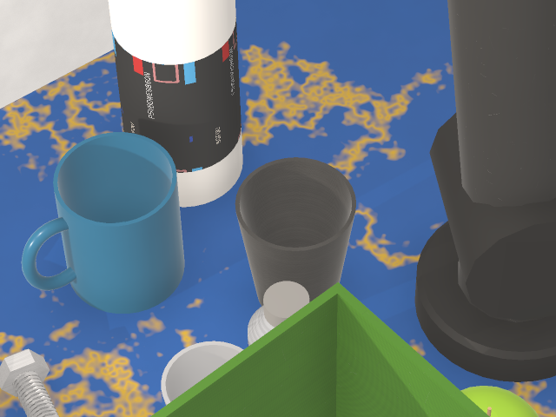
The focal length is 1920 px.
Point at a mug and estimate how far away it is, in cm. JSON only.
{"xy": [120, 250], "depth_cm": 132.6}
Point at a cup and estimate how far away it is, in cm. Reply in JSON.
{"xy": [295, 220], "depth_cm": 138.0}
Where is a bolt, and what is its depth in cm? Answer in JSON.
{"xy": [28, 382], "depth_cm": 131.8}
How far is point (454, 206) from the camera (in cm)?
127.5
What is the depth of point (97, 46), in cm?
171.6
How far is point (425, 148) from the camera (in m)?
1.48
